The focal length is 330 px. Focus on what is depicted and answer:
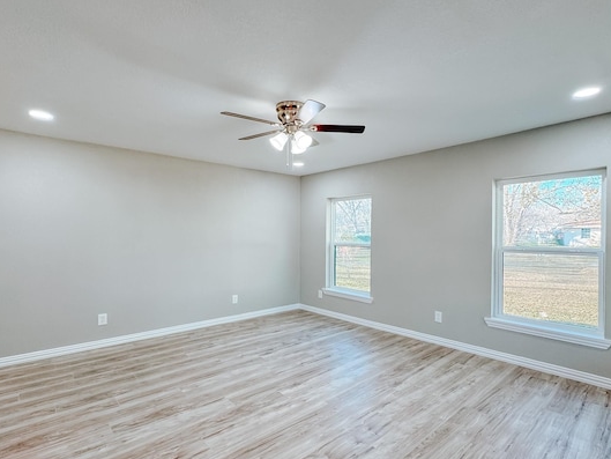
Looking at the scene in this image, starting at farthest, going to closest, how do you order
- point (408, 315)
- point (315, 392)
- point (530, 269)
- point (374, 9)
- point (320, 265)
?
point (320, 265), point (408, 315), point (530, 269), point (315, 392), point (374, 9)

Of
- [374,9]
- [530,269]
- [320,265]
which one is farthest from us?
[320,265]

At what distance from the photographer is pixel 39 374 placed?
3.29 metres

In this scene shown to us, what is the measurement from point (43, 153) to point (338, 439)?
4099 millimetres

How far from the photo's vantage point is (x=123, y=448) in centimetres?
215

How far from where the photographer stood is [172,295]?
4.58 m

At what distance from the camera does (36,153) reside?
372cm

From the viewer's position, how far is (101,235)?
13.4ft

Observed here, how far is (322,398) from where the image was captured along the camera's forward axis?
2735mm

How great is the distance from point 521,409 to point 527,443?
1.48ft

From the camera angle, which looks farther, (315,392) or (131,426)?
(315,392)

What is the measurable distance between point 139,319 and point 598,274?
5.04m

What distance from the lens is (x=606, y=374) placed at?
2792 mm

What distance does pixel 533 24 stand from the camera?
1630 mm

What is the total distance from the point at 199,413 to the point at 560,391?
9.83ft

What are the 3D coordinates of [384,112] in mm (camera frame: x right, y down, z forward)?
(689, -1013, 2867)

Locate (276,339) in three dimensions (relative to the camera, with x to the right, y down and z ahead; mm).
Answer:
(-358, 1394, 4232)

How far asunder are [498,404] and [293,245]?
12.9ft

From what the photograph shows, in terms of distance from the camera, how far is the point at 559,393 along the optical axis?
271cm

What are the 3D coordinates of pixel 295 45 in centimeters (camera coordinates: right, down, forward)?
(-5, -103, 188)

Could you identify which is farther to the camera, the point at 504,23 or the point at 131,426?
the point at 131,426

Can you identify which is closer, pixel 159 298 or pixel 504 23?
pixel 504 23

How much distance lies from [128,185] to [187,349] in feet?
7.05
